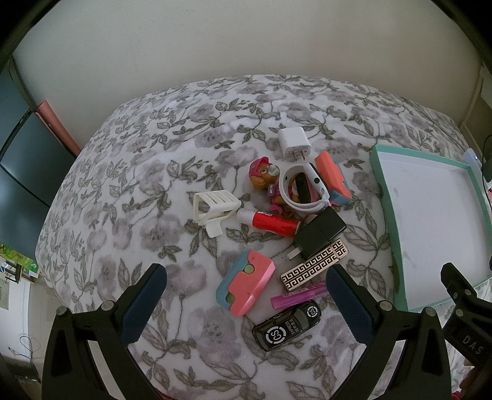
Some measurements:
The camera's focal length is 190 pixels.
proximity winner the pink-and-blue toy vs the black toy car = the black toy car
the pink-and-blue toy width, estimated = 41 millimeters
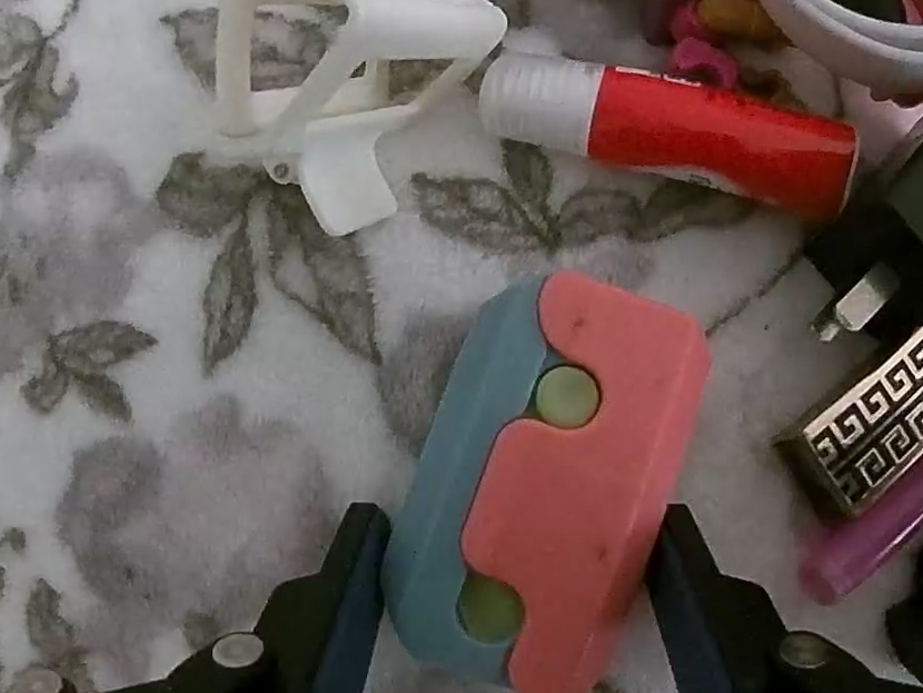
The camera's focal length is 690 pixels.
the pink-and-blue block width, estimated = 40 millimeters
